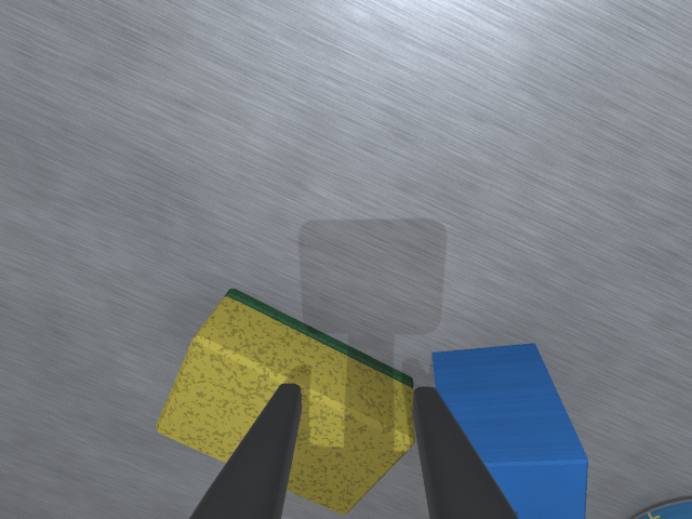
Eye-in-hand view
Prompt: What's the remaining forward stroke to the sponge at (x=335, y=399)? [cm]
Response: 2.2 cm

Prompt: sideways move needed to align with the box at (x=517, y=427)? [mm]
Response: right 56 mm

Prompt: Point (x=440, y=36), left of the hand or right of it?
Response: right

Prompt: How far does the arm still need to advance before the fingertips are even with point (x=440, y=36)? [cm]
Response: 4.2 cm

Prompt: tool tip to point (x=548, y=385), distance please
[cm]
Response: 7.7 cm

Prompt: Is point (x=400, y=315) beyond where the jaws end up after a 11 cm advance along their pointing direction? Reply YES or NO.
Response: NO

